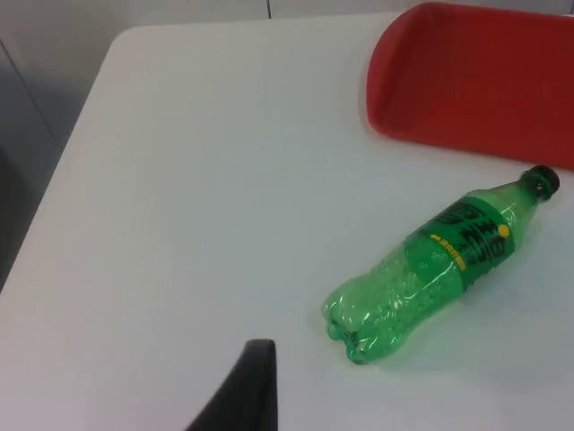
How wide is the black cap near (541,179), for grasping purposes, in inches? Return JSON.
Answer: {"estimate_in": 1}
